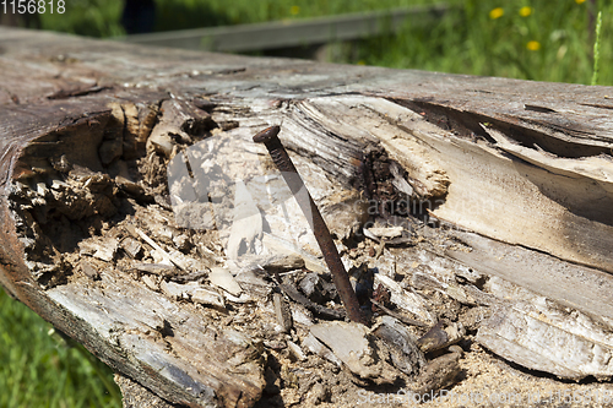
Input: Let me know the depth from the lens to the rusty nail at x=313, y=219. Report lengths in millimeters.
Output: 311 mm
